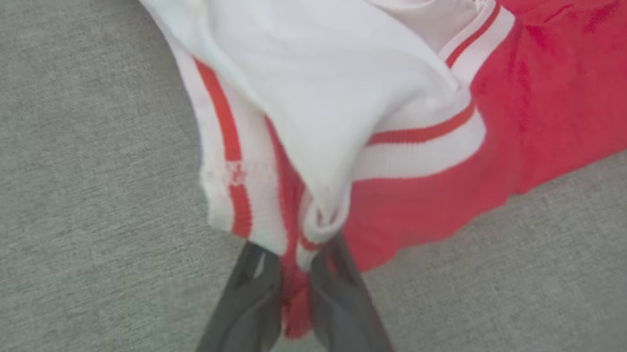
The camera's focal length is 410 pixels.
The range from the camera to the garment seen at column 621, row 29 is 182 millimeters.
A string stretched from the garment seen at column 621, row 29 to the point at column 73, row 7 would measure 246 millimeters.
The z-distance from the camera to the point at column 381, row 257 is 141 millimeters.
